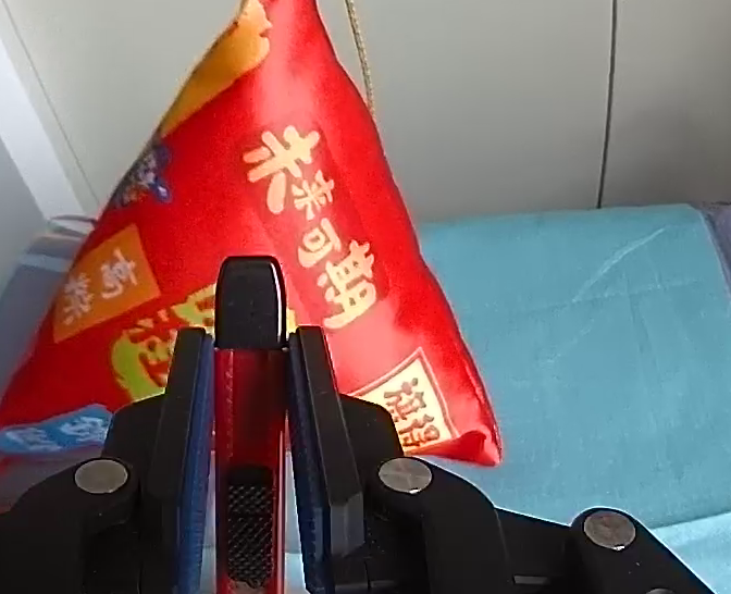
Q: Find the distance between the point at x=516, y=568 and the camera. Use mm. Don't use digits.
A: Seventy-seven millimetres.
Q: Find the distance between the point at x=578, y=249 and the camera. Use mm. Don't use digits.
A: Three hundred forty-seven millimetres.
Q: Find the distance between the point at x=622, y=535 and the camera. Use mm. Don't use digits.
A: Seventy-six millimetres.
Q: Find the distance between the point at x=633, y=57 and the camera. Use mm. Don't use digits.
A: Four hundred ninety-seven millimetres.
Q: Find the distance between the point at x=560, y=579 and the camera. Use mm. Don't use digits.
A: Seventy-six millimetres.
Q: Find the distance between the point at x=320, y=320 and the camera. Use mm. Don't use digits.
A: Two hundred seventeen millimetres.
